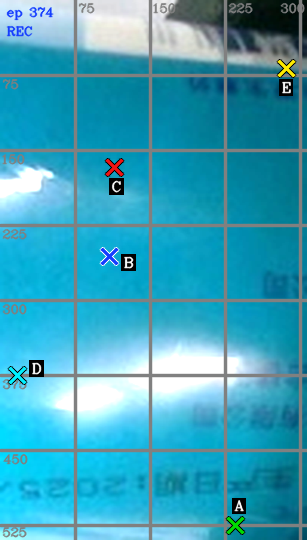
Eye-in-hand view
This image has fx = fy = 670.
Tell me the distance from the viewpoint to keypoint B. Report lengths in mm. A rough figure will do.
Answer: around 52 millimeters
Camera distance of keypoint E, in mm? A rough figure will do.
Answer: around 62 millimeters
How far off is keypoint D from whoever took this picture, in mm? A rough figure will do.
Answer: around 52 millimeters
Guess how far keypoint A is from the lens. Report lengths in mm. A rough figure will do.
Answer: around 58 millimeters
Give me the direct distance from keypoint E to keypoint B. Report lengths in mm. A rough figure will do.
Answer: around 24 millimeters
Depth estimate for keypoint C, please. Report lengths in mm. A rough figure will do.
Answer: around 53 millimeters
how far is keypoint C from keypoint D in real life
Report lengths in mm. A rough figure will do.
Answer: around 18 millimeters
